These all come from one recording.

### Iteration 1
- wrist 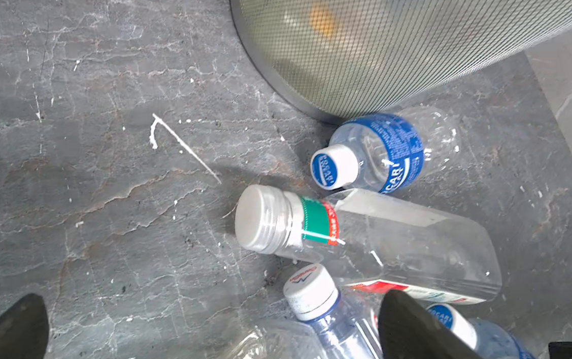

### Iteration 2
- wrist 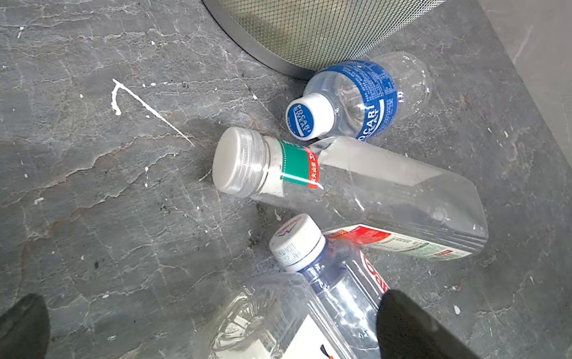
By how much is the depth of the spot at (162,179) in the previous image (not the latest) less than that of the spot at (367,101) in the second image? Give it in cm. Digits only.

4.1

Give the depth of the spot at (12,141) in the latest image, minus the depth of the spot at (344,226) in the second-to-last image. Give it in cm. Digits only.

-8.8

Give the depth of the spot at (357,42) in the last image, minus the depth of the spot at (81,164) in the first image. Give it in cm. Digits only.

8.8

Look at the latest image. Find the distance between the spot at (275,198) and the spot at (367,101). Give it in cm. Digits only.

10.6

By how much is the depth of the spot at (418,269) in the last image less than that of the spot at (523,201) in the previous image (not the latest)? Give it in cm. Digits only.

20.0

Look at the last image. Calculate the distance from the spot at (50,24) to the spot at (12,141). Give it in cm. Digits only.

8.1

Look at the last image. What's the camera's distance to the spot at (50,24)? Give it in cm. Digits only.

18.7

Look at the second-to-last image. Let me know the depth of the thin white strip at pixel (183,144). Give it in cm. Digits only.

24.4

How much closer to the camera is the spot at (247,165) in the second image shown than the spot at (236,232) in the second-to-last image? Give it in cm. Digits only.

3.8

